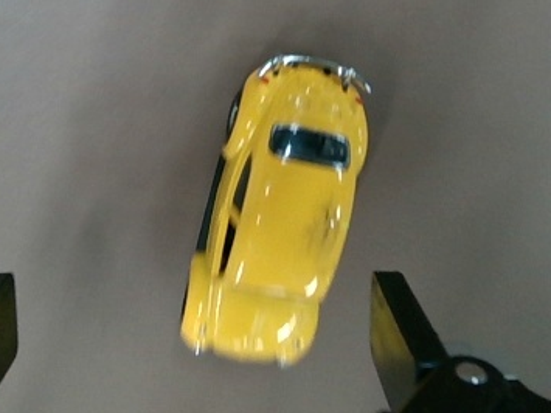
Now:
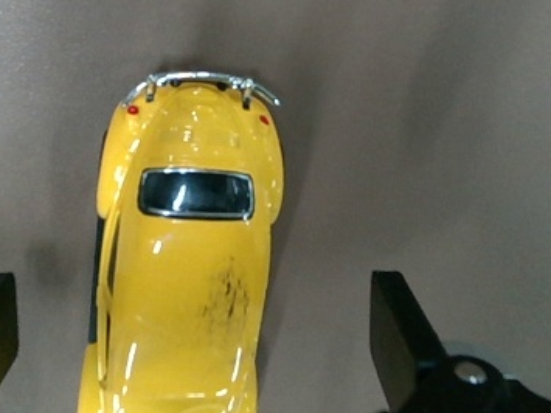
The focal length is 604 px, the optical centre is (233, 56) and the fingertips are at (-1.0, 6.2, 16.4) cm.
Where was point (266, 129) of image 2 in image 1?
[358, 108]
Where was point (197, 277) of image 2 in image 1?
[305, 204]
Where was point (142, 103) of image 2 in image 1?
[270, 75]
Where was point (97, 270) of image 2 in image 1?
[213, 198]
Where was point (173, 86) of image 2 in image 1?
[293, 66]
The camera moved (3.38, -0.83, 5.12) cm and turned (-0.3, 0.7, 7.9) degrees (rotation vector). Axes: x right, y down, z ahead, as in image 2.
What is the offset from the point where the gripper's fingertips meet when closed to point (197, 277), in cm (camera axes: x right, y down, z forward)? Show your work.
Same point in image 1: (305, 204)
Lens distortion: small
With the camera's turn undone = (305, 204) rotated by (0.3, -0.7, -7.9) degrees = (317, 190)
Parallax in x = 317 - 197 = 120 px
Pixels from centre = 317 - 233 = 84 px
Depth = (focal length * move right - pixels from centre * move ahead) / parallax = (604 * 3.38 - 84 * 5.12) / 120 = (2041.52 - 430.08) / 120 = 1611.44 / 120 = 13.4 cm
Right of the camera = (x - centre x) * depth / focal length = (197 - 233) * 13.4 / 604 = -0.8 cm
Down from the camera = (y - centre y) * depth / focal length = (277 - 56) * 13.4 / 604 = 4.9 cm
Offset = (right, down, depth) - fingertips = (-0.8, 4.9, 13.4) - (-1.0, 6.2, 16.4) = (0.2, -1.3, -3.0) cm
Would closing now pinch that exact spot? maybe
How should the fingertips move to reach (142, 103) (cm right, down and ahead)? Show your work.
Same point in image 1: (270, 75)
Lens distortion: small
With the camera's turn undone = (270, 75) rotated by (0.3, -0.7, -7.9) degrees = (265, 67)
Parallax in x = 265 - 142 = 123 px
Pixels from centre = 265 - 233 = 32 px
Depth = (focal length * move right - pixels from centre * move ahead) / parallax = (604 * 3.38 - 32 * 5.12) / 123 = (2041.52 - 163.84) / 123 = 1877.68 / 123 = 15.3 cm
Right of the camera = (x - centre x) * depth / focal length = (142 - 233) * 15.3 / 604 = -2.3 cm
Down from the camera = (y - centre y) * depth / focal length = (103 - 56) * 15.3 / 604 = 1.2 cm
Offset = (right, down, depth) - fingertips = (-2.3, 1.2, 15.3) - (-1.0, 6.2, 16.4) = (-1.3, -5.0, -1.1) cm
Would closing now pinch that exact spot? no
